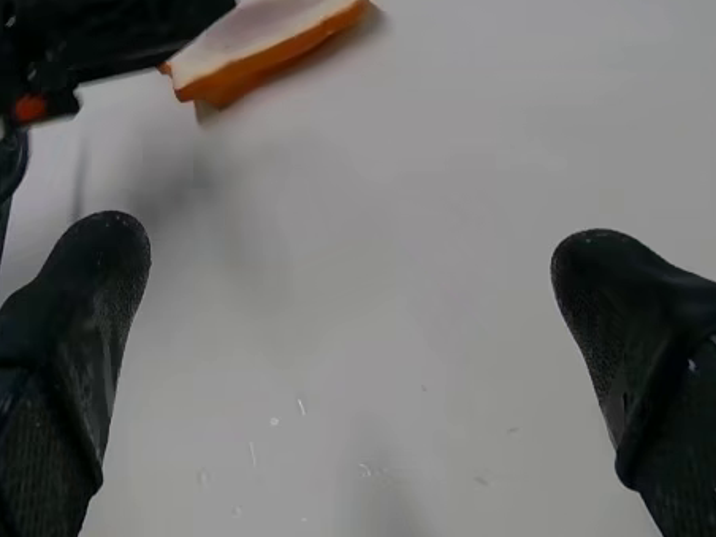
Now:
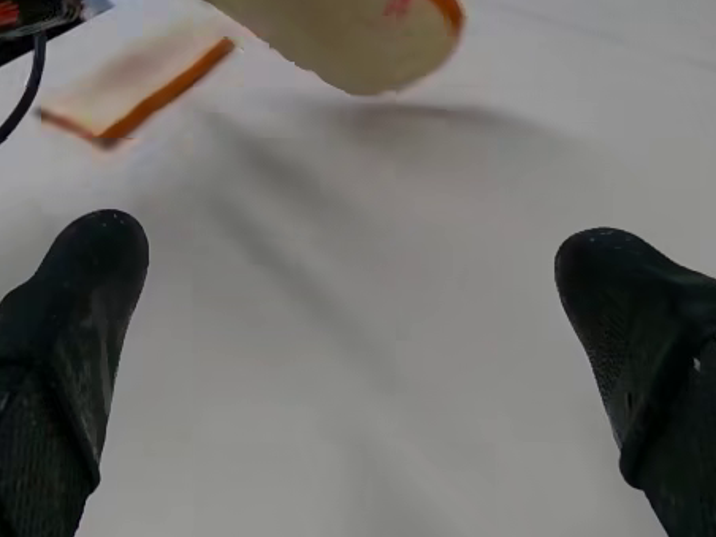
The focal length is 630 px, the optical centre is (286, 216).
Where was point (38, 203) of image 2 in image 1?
[136, 161]
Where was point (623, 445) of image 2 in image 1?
on the gripper
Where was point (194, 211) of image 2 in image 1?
[295, 193]
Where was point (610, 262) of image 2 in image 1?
on the gripper
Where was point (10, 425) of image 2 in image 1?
on the gripper
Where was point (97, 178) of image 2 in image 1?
[198, 141]
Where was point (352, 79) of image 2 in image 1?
hidden
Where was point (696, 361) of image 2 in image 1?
on the gripper
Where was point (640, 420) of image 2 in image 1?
on the gripper
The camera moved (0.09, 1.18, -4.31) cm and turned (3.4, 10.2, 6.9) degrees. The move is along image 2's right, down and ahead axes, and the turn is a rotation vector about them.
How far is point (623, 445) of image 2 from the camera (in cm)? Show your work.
Same point in image 1: it moves with the camera, so can't triangulate
Depth by eye ≈ 8.2 cm
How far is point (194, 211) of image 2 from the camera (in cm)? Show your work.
Same point in image 1: (295, 193)
Lens distortion: small
With the camera's turn undone = (295, 193) rotated by (-3.4, -10.2, -6.9) degrees = (182, 236)
Shift in y = 236 − 211 = 25 px
Pixels from centre = 236 − 216 = 20 px
Depth = (focal length × move down − pixels from centre × move ahead) / shift = (630 × 1.18 − 20 × (-4.31)) / 25 = (743.4 − (-86.2)) / 25 = 829.6 / 25 = 33.2 cm
